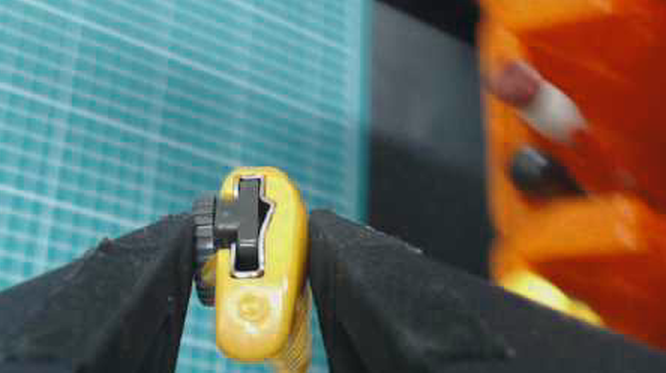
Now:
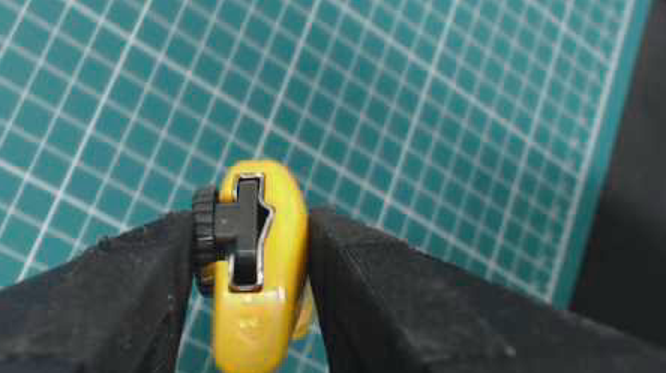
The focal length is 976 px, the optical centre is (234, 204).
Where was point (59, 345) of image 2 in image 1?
on the gripper
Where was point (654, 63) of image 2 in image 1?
[384, 43]
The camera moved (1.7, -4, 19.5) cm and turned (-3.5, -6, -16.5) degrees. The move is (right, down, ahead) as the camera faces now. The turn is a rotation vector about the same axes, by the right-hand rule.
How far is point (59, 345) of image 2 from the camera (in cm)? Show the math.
Same point in image 1: it moves with the camera, so can't triangulate
Estimated depth ≈ 9.0 cm
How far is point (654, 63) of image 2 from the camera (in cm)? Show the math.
Same point in image 1: (384, 43)
Lens distortion: small
Without the rotation = (384, 43) rotated by (3.5, 6, 16.5) degrees = (542, 43)
Disparity in x = 542 - 654 = -112 px
Pixels from centre = 542 - 234 = 308 px
Depth = (focal length · move right - pixels from centre · move ahead) / disparity = (976 · 1.7 - 308 · 19.5) / (-112) = (1659.2 - 6006) / (-112) = -4346.8 / (-112) = 38.8 cm
